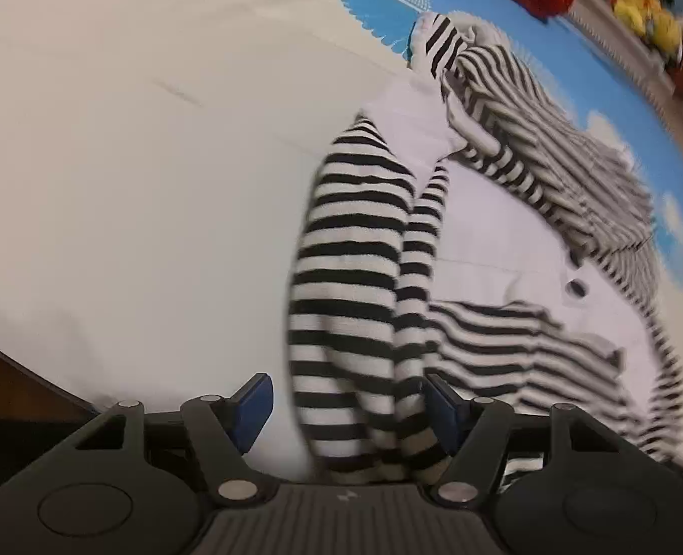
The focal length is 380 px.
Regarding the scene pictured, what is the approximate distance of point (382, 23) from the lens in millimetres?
341

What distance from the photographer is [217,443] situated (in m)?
0.075

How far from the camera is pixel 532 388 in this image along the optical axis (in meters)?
0.230

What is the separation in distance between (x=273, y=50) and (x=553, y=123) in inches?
11.08

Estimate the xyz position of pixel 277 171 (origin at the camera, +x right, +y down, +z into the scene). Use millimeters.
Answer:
(-40, -66, 225)

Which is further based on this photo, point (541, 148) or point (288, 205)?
point (541, 148)

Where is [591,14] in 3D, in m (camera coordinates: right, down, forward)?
(0.884, -0.962, 0.863)

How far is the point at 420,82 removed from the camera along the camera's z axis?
0.296m

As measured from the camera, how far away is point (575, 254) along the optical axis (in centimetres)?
31.1

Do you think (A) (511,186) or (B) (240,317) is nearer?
(B) (240,317)

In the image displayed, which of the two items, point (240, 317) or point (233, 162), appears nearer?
point (240, 317)

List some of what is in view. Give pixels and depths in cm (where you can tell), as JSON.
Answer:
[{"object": "bed cover", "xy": [134, 156], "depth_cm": 19.3}, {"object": "small black-and-white striped garment", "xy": [361, 267]}]

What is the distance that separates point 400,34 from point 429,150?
0.197 metres

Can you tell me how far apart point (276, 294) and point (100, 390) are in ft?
0.347

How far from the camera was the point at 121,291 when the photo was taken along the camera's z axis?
16.8 cm

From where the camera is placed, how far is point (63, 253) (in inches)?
6.30

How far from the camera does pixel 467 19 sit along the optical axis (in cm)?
44.9

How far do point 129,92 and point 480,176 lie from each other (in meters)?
0.277
